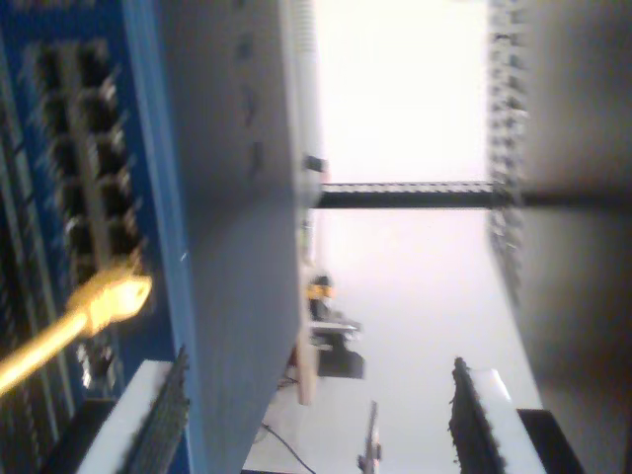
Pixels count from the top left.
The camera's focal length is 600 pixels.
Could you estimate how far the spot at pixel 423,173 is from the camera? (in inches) About 37.1 in
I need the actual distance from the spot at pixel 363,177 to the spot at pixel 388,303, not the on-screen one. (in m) About 0.223 m
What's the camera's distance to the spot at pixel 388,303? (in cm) About 101.7 cm
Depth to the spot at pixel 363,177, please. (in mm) About 950 mm
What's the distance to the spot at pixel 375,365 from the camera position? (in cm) About 102.9 cm
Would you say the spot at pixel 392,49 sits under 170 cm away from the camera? Yes
